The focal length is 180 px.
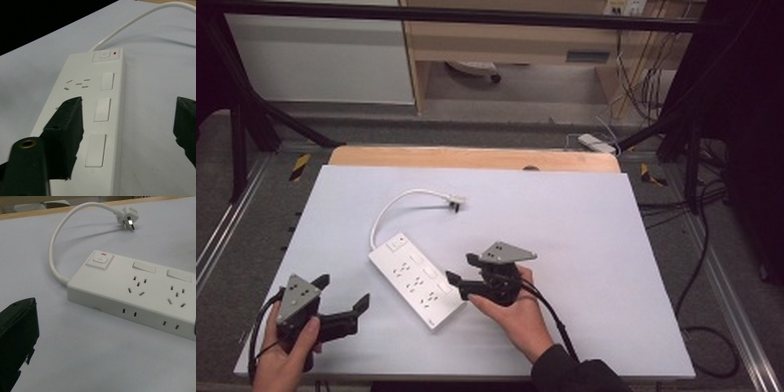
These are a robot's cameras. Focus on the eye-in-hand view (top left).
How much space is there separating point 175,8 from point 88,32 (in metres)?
0.196

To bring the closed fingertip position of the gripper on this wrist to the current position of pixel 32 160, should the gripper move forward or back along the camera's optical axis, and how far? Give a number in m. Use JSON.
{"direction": "back", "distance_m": 0.051}

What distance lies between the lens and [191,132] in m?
0.078

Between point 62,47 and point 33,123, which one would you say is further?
point 62,47

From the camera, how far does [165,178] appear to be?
0.136m

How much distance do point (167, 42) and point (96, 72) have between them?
140 millimetres

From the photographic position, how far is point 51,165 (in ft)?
0.239

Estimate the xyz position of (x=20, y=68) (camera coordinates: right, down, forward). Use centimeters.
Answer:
(-13.8, -5.2, 33.3)

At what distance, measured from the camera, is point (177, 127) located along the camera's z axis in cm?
9.1

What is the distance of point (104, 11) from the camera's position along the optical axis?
0.454 meters

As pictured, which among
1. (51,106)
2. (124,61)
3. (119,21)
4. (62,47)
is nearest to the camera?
(51,106)

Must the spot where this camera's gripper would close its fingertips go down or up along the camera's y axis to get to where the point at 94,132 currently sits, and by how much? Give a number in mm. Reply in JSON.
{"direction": "down", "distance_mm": 24}

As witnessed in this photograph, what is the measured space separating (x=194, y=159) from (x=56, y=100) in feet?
0.515

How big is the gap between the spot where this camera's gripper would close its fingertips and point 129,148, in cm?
6.6

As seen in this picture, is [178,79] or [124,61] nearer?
[178,79]

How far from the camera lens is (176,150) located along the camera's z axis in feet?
0.489

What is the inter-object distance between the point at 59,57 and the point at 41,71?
43 mm

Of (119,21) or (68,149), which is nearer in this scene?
(68,149)

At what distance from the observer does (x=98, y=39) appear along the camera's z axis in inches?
13.63

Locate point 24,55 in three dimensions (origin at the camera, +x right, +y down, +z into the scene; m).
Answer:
(-0.146, -0.085, 0.370)

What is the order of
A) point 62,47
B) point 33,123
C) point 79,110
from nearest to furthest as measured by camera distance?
point 79,110 → point 33,123 → point 62,47

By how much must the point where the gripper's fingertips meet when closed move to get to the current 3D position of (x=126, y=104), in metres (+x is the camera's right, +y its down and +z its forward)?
(0.014, 0.001, 0.094)

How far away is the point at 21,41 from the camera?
2.810 ft

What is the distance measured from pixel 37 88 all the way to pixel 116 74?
0.130 m

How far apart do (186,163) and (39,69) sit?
0.874 feet

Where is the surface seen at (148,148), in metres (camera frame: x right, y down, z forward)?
(0.046, 0.046, 0.158)

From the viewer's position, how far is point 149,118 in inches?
7.16
